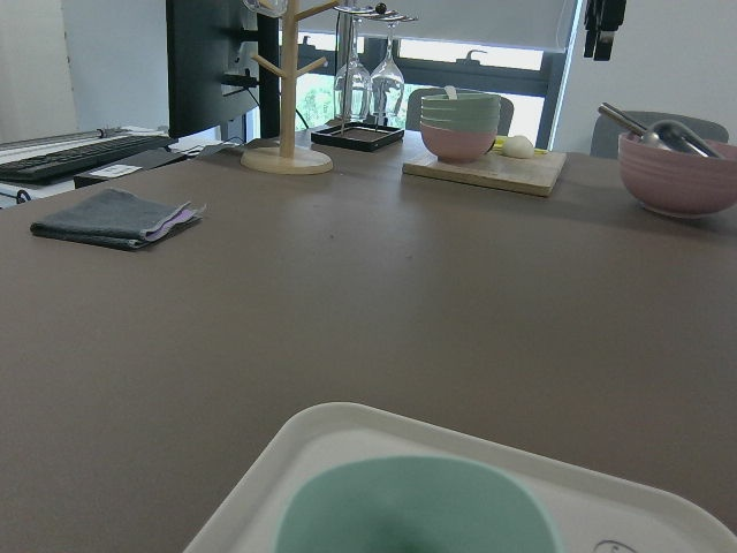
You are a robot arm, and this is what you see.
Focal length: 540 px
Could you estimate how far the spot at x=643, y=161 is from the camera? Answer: Around 73.4 cm.
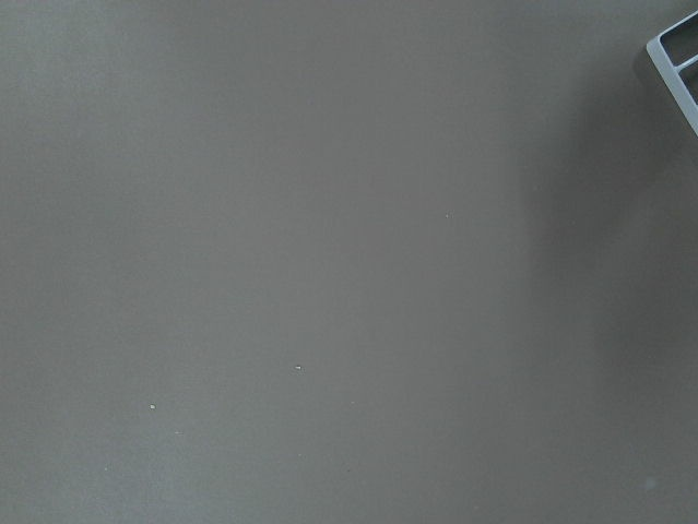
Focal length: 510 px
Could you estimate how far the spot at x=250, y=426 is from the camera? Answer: Around 36.4 cm.
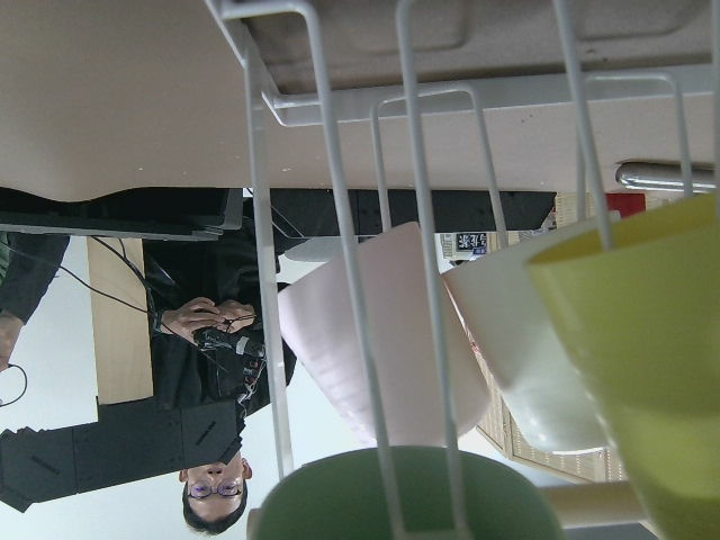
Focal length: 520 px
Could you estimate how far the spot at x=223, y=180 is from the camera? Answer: Around 43.4 cm.
